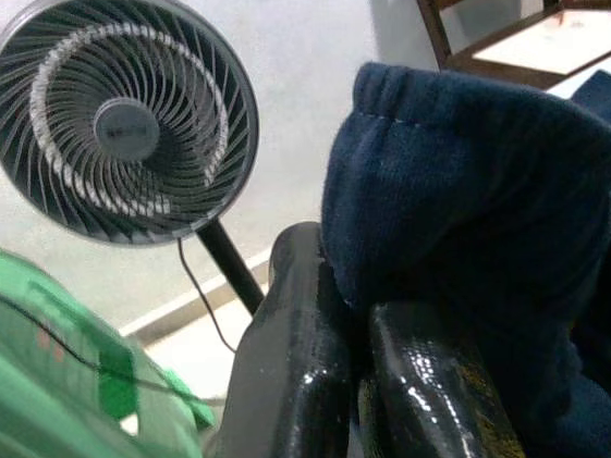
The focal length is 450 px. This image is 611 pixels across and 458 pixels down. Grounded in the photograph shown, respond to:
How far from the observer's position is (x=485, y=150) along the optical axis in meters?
0.06

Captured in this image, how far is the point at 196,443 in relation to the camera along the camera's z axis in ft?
2.53

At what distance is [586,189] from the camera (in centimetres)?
7.2

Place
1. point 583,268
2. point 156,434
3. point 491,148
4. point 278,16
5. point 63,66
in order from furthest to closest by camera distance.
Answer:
point 278,16 > point 156,434 > point 63,66 > point 583,268 > point 491,148

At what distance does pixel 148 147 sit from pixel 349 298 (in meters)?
0.41

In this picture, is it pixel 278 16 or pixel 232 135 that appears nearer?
pixel 232 135

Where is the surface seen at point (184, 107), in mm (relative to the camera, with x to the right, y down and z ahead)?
(-118, -119, 432)

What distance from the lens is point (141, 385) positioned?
706 mm

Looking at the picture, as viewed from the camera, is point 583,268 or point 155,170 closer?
point 583,268

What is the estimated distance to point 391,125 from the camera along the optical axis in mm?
62

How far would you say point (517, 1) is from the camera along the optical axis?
1062 mm

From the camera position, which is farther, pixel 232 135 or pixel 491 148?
pixel 232 135

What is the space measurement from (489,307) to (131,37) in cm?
41.9

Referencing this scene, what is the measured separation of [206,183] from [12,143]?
183 millimetres

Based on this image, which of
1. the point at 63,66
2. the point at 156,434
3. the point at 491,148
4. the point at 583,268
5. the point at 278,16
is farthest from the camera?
the point at 278,16

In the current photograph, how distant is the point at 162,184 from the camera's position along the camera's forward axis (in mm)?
451

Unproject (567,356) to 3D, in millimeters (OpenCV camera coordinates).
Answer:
(61, 29, 100)

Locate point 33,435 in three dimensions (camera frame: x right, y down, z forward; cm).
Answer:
(-29.9, 22.7, 49.2)

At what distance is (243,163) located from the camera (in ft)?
1.49

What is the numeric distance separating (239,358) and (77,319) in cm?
71.4

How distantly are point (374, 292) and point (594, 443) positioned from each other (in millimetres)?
84

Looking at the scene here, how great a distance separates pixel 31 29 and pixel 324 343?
1.492ft

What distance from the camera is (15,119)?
41.8 centimetres
